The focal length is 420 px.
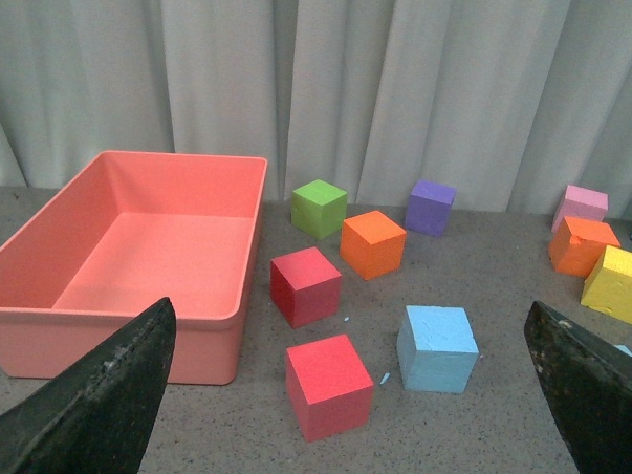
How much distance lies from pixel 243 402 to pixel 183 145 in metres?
0.453

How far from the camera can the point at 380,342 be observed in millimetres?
472

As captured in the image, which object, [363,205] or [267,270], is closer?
[267,270]

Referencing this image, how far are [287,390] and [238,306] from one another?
107 mm

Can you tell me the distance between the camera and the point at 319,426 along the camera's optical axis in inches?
14.12

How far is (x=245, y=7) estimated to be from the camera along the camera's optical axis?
57.4 cm

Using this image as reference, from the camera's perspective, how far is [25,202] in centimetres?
69.0

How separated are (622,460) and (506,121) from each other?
0.667 metres

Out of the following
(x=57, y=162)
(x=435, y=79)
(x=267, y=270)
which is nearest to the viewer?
(x=267, y=270)

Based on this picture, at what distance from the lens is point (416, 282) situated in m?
0.568

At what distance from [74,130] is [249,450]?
60.3 cm

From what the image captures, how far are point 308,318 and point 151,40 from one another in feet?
1.558

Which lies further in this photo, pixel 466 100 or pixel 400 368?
pixel 466 100

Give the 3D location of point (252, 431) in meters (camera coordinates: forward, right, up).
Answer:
(0.375, -0.058, -0.176)

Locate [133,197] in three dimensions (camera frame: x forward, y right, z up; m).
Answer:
(0.653, -0.288, 0.062)

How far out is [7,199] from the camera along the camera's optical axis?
2.272 feet

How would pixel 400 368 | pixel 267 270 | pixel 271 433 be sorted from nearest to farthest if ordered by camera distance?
pixel 271 433, pixel 400 368, pixel 267 270

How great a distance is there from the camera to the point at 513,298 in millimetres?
552

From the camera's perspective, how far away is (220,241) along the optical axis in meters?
0.615

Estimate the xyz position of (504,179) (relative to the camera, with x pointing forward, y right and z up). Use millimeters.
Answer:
(716, 322, 97)

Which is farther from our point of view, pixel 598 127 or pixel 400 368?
pixel 598 127

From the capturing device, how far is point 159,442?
1.186ft

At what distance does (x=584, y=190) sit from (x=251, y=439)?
0.648 metres
